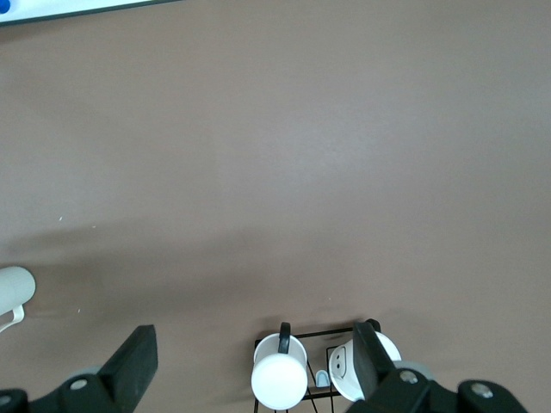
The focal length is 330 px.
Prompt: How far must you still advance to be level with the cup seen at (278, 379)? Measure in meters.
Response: Approximately 0.321 meters

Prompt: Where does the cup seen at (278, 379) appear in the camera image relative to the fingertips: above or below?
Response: Below

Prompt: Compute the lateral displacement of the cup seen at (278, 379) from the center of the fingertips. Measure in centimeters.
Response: Right by 1.5 centimeters

